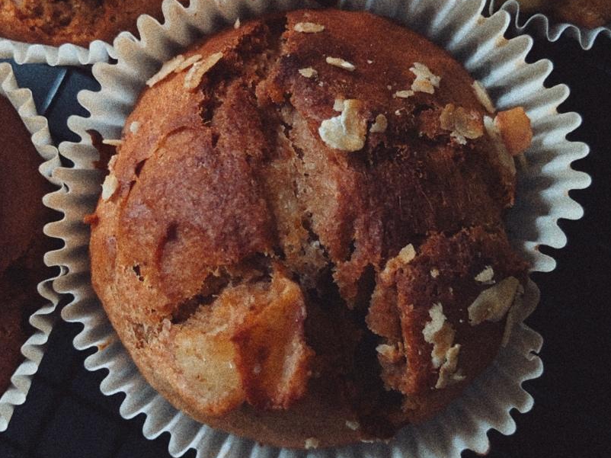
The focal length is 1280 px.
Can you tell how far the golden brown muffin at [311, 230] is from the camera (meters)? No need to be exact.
~0.16m
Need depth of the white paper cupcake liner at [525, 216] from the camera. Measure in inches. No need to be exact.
~7in
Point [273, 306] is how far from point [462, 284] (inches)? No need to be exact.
~1in
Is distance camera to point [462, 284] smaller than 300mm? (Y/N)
Y
